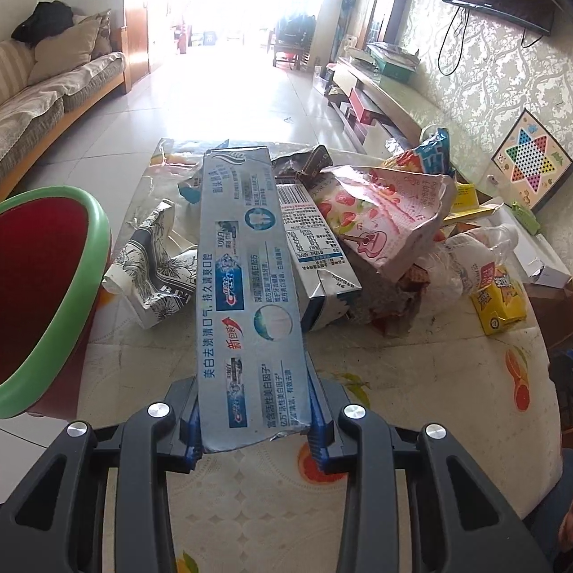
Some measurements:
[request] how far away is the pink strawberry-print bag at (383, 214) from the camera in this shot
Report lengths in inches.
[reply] 6.3
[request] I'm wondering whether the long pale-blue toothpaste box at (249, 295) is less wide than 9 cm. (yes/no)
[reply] Yes.
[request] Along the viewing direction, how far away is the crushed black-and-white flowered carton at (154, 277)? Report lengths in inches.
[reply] 7.2
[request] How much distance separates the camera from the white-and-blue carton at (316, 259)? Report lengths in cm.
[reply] 17.4
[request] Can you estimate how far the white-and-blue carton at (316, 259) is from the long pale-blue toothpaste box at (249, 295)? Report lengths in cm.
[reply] 8.7
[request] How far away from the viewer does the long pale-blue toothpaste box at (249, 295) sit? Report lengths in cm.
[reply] 10.0
